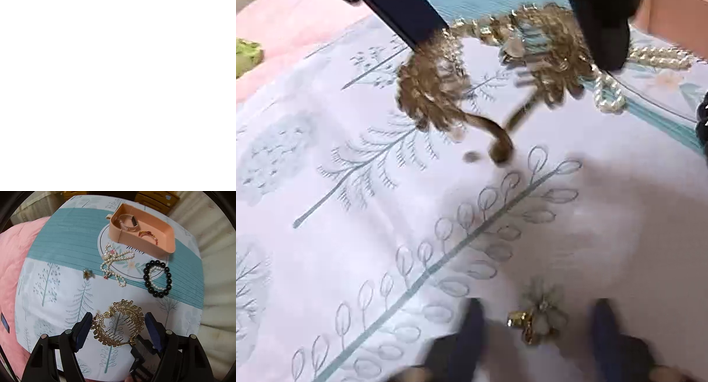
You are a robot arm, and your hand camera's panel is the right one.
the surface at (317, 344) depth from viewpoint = 0.138 metres
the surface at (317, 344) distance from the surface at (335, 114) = 0.163 metres
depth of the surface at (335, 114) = 0.243 metres
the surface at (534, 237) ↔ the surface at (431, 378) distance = 0.082 metres
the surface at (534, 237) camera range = 0.147 metres
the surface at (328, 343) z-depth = 0.137 metres
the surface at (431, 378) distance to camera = 0.078 metres
